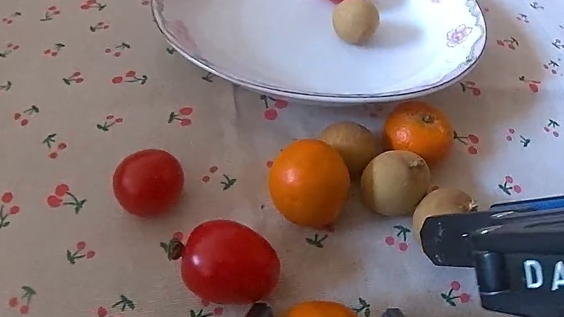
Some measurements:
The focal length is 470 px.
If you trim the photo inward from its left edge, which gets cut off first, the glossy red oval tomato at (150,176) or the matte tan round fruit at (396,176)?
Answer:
The glossy red oval tomato.
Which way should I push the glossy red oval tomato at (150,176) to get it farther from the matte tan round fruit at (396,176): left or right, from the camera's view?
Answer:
Left.
